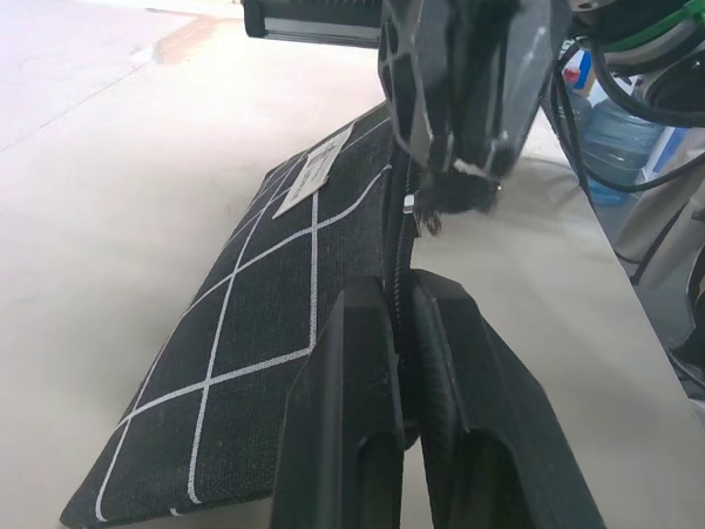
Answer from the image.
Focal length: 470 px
Operator: Is pixel <293, 210> in excess of 20 centimetres from the lens?
Robot: no
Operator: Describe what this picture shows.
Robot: Black gripper jaws are at the zippered edge of a black fabric pouch with white grid lines, while another dark mechanical part hangs above it.
Operator: Farther one, the small white label near <314, 177> or the grid pouch near <261, 325>?
Robot: the small white label
Operator: How far does the grid pouch near <261, 325> sit from the small white label near <314, 177>?
Robot: roughly 7.2 centimetres
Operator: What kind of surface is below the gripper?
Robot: It is a plain, pale, off-white tabletop.
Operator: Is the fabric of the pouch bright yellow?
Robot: No, it's black with white lines.
